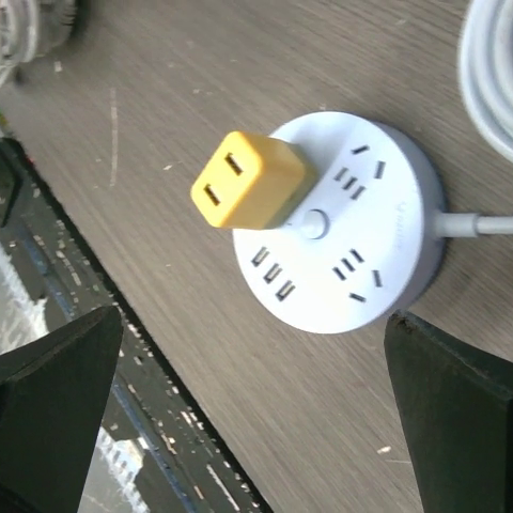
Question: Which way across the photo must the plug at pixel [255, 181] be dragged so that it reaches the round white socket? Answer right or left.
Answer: right

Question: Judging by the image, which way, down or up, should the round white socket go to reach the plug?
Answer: up

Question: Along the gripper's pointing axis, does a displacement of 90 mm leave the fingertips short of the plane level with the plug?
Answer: no

